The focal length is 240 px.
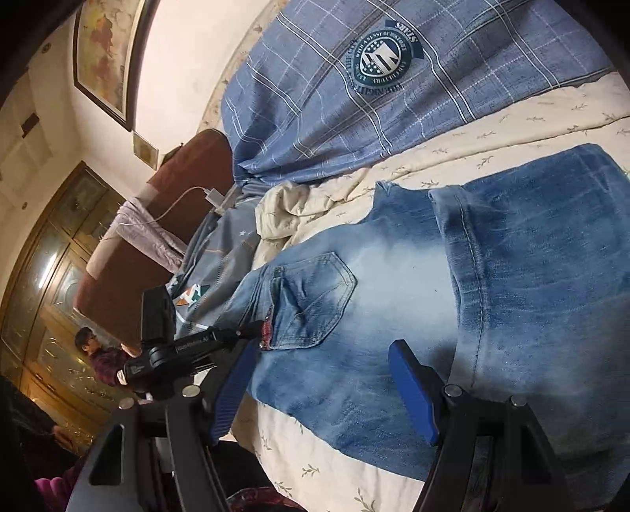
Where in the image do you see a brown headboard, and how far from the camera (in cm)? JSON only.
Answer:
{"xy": [121, 283], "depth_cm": 68.4}

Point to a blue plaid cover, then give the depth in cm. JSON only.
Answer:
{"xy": [315, 91], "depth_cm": 39.5}

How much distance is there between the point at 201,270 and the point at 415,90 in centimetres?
57.7

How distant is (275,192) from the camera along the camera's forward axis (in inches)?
19.04

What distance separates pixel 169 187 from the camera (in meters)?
0.811

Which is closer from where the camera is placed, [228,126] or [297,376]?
[297,376]

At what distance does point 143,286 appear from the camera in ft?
2.432

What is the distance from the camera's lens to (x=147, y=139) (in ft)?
3.804

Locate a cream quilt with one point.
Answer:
(512,130)

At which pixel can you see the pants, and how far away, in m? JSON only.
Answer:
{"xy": [414, 299], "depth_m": 0.166}

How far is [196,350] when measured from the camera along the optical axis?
209 millimetres

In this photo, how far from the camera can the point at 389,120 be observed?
1.093 ft

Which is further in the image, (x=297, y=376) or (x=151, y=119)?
(x=151, y=119)

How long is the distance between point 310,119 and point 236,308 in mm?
390

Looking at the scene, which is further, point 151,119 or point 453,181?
point 151,119

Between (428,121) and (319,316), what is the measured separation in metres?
0.330

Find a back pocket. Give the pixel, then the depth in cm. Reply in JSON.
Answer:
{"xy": [311, 303], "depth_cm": 23.2}

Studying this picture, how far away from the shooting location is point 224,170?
975 millimetres

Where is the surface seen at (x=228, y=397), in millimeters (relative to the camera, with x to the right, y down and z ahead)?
(-34, 45, 77)

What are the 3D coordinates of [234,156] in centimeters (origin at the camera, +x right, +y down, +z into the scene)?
(-24.0, -34.0, 59.2)

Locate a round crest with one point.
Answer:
(382, 59)

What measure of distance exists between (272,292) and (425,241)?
0.178 metres

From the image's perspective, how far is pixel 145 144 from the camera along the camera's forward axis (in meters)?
1.215
